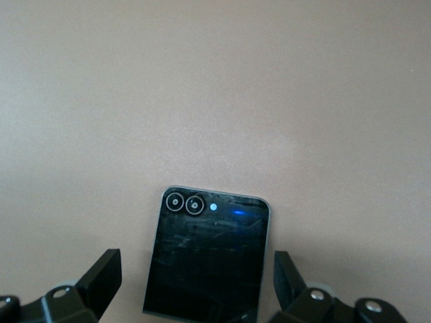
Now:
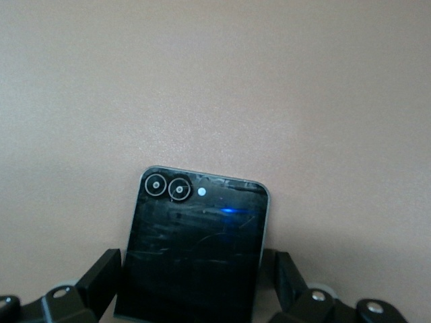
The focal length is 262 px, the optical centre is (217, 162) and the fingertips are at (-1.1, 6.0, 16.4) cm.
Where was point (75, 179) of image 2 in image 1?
[104, 196]
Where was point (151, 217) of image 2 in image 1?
[171, 228]
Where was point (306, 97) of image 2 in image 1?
[301, 123]
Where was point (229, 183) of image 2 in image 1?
[236, 199]
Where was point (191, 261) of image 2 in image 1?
[205, 266]
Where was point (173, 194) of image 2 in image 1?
[189, 210]
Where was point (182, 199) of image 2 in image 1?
[197, 213]
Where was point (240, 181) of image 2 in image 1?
[245, 197]
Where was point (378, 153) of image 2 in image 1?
[363, 170]
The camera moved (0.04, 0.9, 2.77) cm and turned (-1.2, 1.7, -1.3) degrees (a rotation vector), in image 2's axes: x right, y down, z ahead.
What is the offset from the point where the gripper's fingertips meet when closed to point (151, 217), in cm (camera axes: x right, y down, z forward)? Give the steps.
In image 1: (171, 228)
Lens distortion: small
Corrected for the turn = (171, 228) rotated by (1.2, -1.7, 1.3) degrees = (162, 221)
Disparity in x = 162 − 151 = 11 px
Pixels from centre = 162 − 217 = -55 px
Depth = (focal length × move right − pixels from centre × move ahead) ÷ disparity = (262 × 0.04 − (-55) × 2.77) ÷ 11 = (10.48 − (-152.35)) ÷ 11 = 162.83 ÷ 11 = 14.8 cm
Right of the camera = (x − centre x) × depth ÷ focal length = (151 − 217) × 14.8 ÷ 262 = -3.7 cm
Down from the camera = (y − centre y) × depth ÷ focal length = (217 − 162) × 14.8 ÷ 262 = 3.1 cm
Offset = (right, down, depth) − fingertips = (-3.7, 3.1, 14.8) − (-1.1, 6.0, 16.4) = (-2.6, -2.9, -1.6) cm
Between the fingers? no
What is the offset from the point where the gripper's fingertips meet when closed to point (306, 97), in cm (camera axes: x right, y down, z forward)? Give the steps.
In image 1: (301, 123)
Lens distortion: small
Corrected for the turn = (301, 123) rotated by (1.2, -1.7, 1.3) degrees = (294, 120)
Disparity in y = 120 − 97 = 23 px
Pixels from centre = 120 − 162 = -42 px
Depth = (focal length × move down − pixels from centre × move ahead) ÷ disparity = (262 × 0.9 − (-42) × 2.77) ÷ 23 = (235.8 − (-116.34)) ÷ 23 = 352.14 ÷ 23 = 15.3 cm
Right of the camera = (x − centre x) × depth ÷ focal length = (306 − 217) × 15.3 ÷ 262 = 5.2 cm
Down from the camera = (y − centre y) × depth ÷ focal length = (97 − 162) × 15.3 ÷ 262 = -3.8 cm
Offset = (right, down, depth) − fingertips = (5.2, -3.8, 15.3) − (-1.1, 6.0, 16.4) = (6.3, -9.8, -1.1) cm
Between the fingers? no
